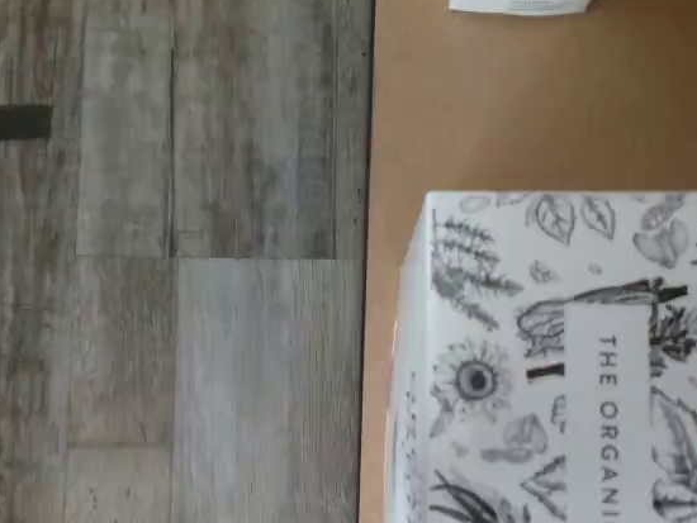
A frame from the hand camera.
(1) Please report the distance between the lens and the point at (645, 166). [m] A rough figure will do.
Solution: ~0.32 m
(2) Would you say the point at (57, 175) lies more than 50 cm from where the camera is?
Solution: nope
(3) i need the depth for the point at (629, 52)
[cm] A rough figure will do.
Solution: ~33 cm
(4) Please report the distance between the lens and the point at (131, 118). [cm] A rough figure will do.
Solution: ~41 cm
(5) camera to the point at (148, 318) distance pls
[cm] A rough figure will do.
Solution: ~40 cm
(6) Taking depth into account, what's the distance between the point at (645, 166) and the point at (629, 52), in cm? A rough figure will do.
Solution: ~5 cm
